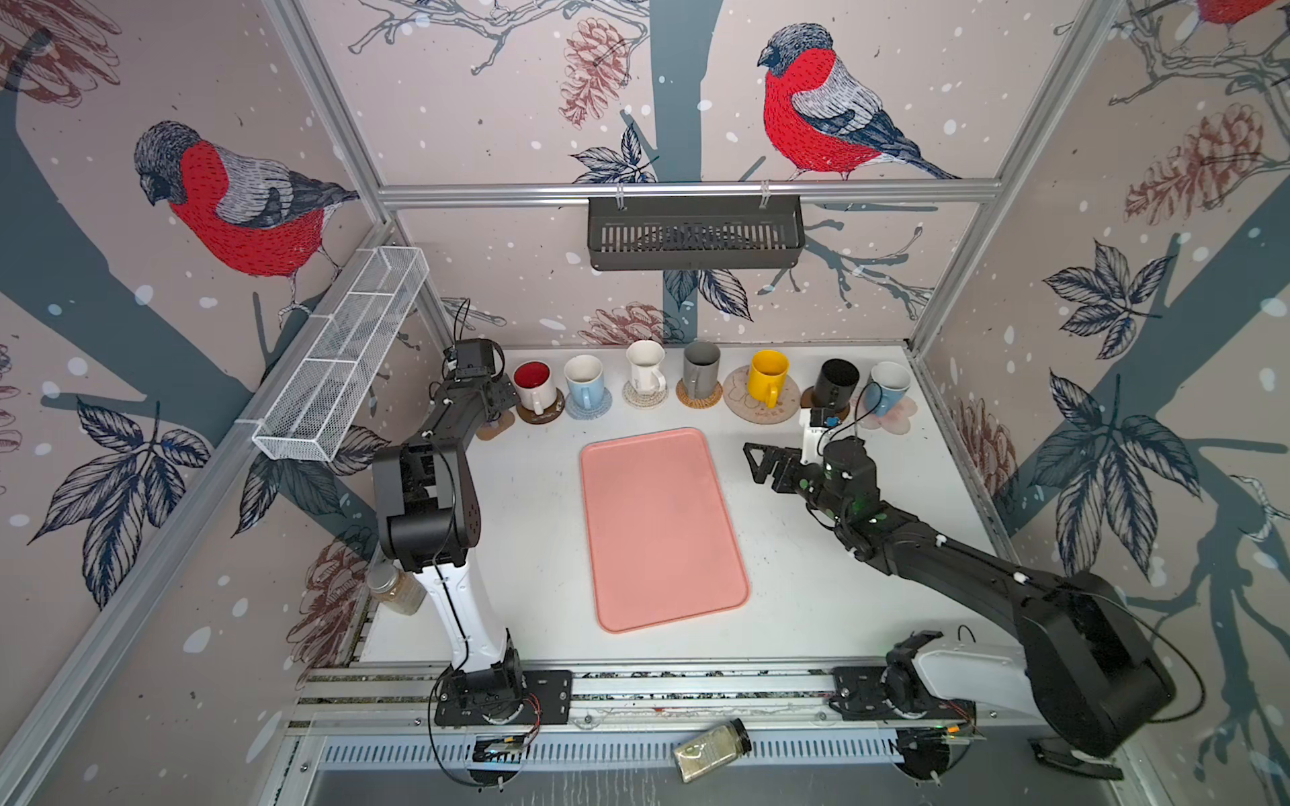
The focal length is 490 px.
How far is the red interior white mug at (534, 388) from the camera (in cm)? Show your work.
Actual size ~ 13.2 cm
Endpoints: (529, 359), (540, 416)
Size in pixels = sqrt((540 - 529)**2 + (416 - 359)**2) = 58 px
Distance = focal length * actual size / size in pixels = 490 * 13.2 / 58 = 111.5 cm
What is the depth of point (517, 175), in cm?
95.2
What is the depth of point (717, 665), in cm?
77.7
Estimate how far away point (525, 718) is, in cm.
72.5
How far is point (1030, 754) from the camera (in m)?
0.700
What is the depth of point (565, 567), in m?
0.879
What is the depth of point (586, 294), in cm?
117.0
